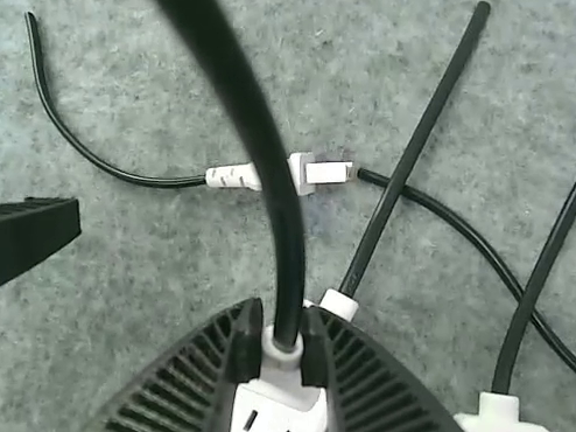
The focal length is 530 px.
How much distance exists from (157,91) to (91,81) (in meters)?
0.030

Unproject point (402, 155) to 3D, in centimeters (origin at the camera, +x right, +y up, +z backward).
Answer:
(4.2, 2.2, -19.4)

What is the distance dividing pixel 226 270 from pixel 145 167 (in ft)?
0.178

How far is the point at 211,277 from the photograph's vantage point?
0.198 metres

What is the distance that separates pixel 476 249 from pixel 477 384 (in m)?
0.046

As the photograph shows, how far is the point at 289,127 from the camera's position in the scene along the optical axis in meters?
0.208

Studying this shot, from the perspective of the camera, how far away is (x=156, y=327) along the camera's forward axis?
0.647 feet

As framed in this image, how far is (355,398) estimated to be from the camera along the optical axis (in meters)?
0.097

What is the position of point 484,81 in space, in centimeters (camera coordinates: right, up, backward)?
(7.4, 5.1, -20.0)

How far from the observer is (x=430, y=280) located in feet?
0.608

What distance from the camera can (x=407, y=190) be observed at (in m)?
0.192

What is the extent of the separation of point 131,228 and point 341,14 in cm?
11.9

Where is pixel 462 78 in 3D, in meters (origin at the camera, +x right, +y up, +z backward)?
(0.066, 0.052, -0.201)

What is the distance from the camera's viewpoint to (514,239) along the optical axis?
18.4 cm

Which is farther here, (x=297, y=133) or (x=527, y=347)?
(x=297, y=133)

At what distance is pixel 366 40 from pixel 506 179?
77 mm

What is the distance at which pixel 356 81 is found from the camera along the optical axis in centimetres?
20.8

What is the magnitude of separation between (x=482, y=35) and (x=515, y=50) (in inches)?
0.55

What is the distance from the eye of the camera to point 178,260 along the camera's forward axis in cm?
20.2

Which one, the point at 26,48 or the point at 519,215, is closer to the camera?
the point at 519,215

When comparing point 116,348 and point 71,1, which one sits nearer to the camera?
point 116,348
